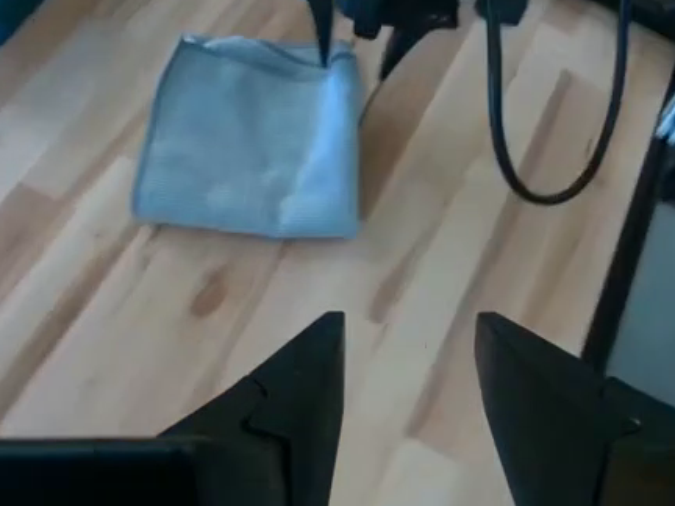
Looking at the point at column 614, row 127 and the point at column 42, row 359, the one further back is the point at column 614, row 127.
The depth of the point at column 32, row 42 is 39 cm.
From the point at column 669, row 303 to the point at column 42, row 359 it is 138 cm.
